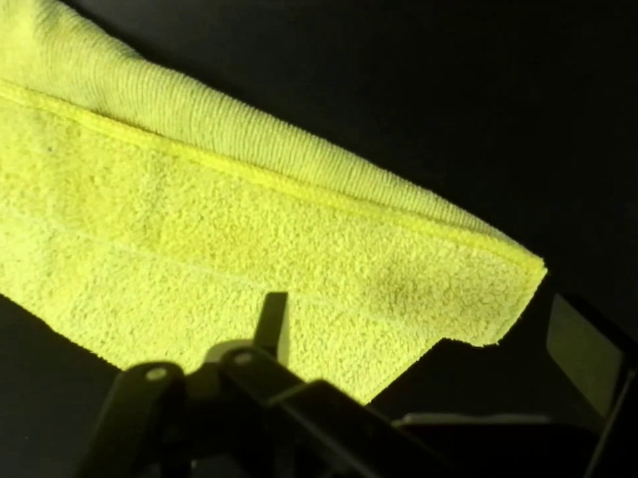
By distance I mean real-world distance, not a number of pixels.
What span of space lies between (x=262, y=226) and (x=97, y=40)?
94mm

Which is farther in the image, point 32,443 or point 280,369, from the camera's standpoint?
point 32,443

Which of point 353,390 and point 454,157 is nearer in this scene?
point 454,157

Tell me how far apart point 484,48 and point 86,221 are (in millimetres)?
178

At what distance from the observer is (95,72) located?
186 mm

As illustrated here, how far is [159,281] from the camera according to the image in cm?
24.7

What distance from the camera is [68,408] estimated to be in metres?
0.326

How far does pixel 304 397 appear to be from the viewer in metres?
0.093

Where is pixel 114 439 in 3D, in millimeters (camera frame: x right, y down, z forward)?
(-37, 36, 89)

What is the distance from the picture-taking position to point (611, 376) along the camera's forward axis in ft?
0.411

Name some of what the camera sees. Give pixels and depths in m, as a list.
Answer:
- towel (167, 212): 0.211 m

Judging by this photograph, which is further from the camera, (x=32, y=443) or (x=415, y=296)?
(x=32, y=443)

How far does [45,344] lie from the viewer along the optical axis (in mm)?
297

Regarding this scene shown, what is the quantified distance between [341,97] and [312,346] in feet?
0.377

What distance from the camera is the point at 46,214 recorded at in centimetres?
22.0

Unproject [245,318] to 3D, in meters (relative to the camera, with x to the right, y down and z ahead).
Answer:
(-0.037, 0.040, 0.244)

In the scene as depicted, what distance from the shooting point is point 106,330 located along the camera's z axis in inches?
10.56

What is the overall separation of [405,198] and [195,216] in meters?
0.089
